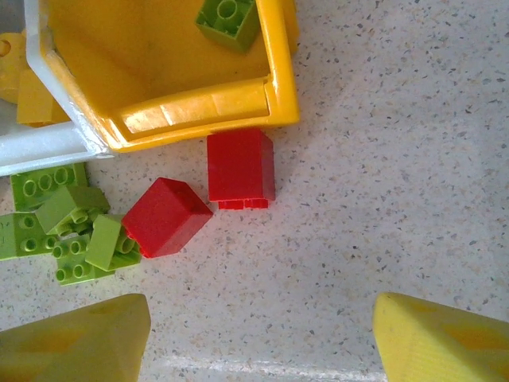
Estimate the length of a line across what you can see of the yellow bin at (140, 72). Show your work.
Actual span ≈ 12.4 cm
Edges: (53, 76), (293, 76)
Span in pixels = 293 - 53 = 240 px
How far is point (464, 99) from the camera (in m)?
0.17
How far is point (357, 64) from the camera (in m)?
0.19
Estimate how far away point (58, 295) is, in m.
0.24
